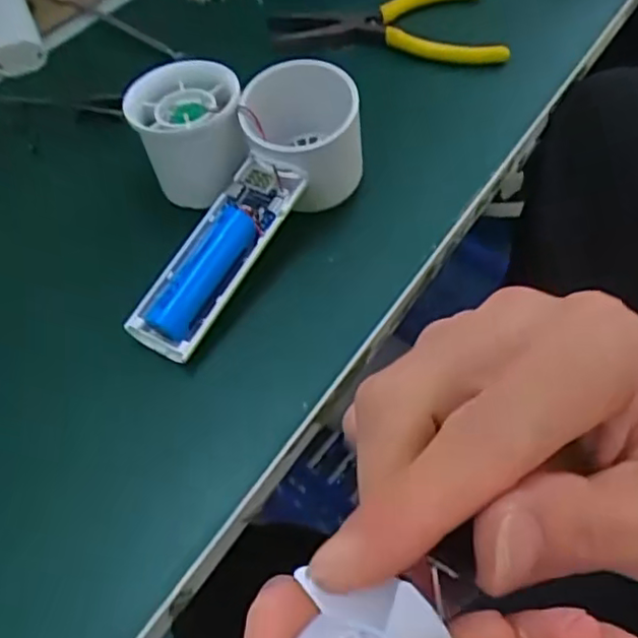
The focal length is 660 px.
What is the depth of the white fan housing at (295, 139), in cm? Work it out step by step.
Edge pixels: (301, 58), (301, 212)
Physical span ~ 7.6 cm
Span in pixels = 212 - 58 = 154 px
Depth = focal length * physical span / span in pixels = 660 * 7.6 / 154 = 32.6 cm
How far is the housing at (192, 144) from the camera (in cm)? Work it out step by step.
Edge pixels: (189, 59), (189, 209)
Physical span ~ 7.4 cm
Span in pixels = 209 - 59 = 150 px
Depth = focal length * physical span / span in pixels = 660 * 7.4 / 150 = 32.6 cm
